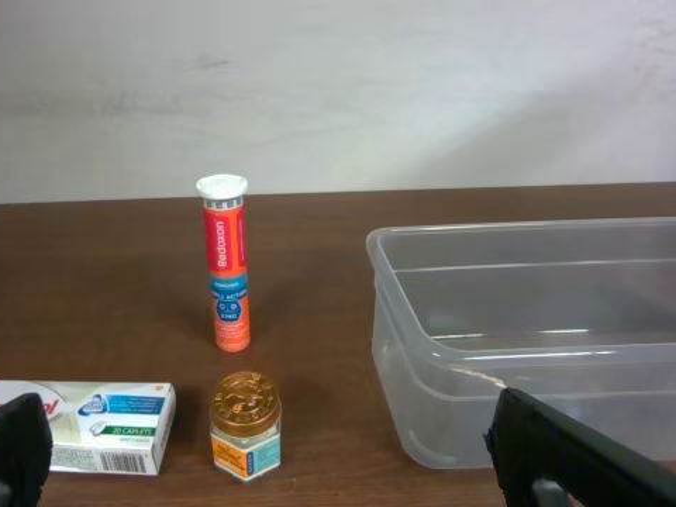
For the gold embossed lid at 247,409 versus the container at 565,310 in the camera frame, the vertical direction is down.
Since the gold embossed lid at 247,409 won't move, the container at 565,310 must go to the left in the image to meet it.
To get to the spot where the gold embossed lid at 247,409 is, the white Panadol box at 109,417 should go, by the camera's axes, 8.2 cm right, 1.2 cm up and 2.1 cm back.
